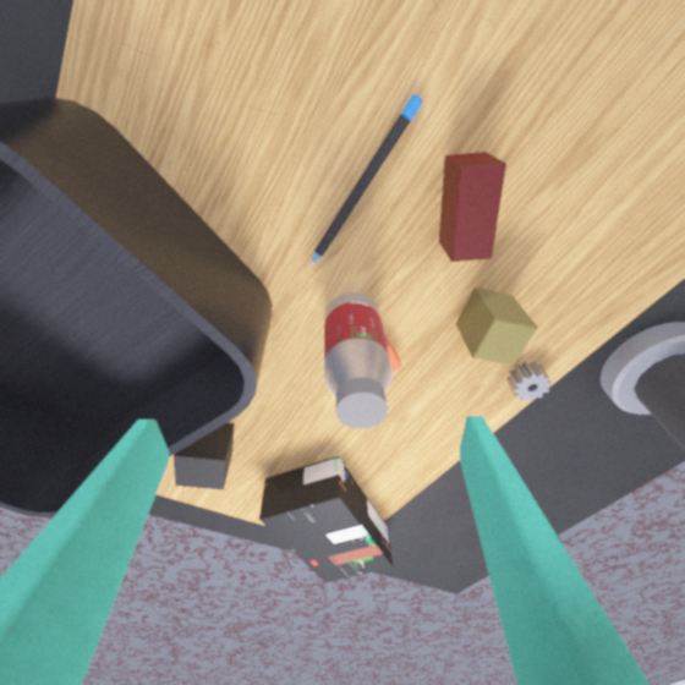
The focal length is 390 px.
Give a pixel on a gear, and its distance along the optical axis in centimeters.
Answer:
[529, 381], 33.2 centimeters

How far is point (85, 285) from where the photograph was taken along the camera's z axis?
0.925 feet

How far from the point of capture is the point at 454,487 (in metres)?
0.451

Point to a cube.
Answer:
(206,460)

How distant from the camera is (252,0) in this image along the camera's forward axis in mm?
197

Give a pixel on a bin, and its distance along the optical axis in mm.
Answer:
(99,313), 296 mm

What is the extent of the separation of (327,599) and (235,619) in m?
0.558

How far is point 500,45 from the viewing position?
0.211m

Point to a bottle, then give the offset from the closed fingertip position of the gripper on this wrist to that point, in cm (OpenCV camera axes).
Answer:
(356, 360), offset (1.6, -1.3, 13.7)

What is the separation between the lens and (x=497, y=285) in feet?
0.974

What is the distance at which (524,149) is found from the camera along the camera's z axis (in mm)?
242

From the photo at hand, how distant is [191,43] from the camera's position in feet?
0.675

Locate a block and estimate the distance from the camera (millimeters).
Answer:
(470, 204), 225 millimeters

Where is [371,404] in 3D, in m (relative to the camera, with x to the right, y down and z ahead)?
(0.016, 0.035, 0.222)

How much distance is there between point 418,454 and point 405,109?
1.046 feet

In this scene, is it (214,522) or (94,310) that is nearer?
(94,310)

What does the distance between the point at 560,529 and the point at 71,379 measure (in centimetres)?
59.2

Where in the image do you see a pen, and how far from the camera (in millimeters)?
(368, 175), 240 millimeters

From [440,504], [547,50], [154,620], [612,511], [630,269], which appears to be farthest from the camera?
[154,620]

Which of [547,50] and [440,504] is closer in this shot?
[547,50]

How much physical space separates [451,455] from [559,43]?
34.9 cm

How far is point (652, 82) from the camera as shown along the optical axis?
22.3 centimetres

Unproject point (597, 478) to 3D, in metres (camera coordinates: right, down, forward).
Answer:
(0.296, 0.158, 0.450)
